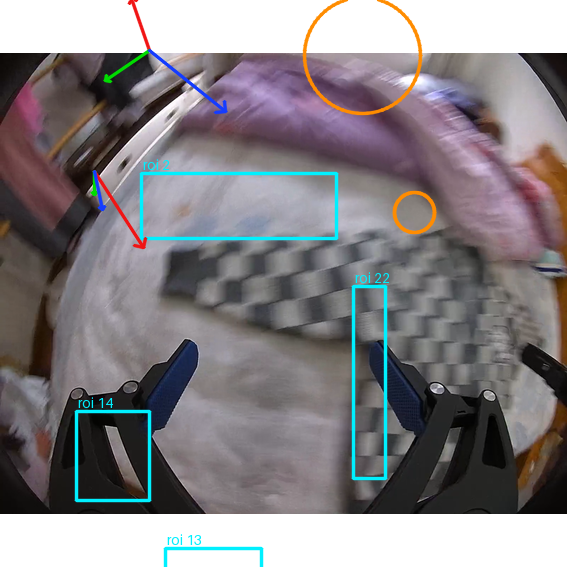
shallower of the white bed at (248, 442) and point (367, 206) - The white bed at (248, 442)
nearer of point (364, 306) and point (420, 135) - Point (364, 306)
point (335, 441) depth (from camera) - 272 mm
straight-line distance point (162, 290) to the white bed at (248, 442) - 289 mm
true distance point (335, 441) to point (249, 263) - 330 mm
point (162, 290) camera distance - 347 mm
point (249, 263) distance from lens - 378 mm
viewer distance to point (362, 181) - 491 mm
